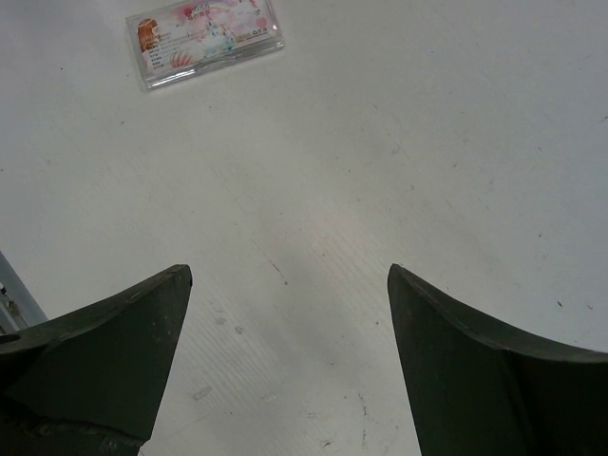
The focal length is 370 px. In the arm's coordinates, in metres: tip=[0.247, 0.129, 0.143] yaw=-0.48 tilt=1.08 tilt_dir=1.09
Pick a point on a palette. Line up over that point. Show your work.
Palette: at (204, 40)
Where the gripper would land: (296, 290)
Gap right in the image ~ -0.075 m
Gap up in the image ~ 0.196 m
Image right, in the arm's axes = (cos(yaw), sin(yaw)) = (cos(-0.48), sin(-0.48)) = (0.887, -0.462)
Image up, in the arm's axes = (-sin(yaw), cos(yaw)) = (0.462, 0.887)
Move = gap right * image right + gap up * image up = -0.075 * (0.887, -0.462) + 0.196 * (0.462, 0.887) = (0.024, 0.209) m
Goal = tip + move = (0.247, 0.129) + (0.024, 0.209) = (0.271, 0.338) m
Distance to move = sqrt(0.024**2 + 0.209**2) = 0.210 m
Lined up already (within 0.02 m)? 0.210 >= 0.02, so no
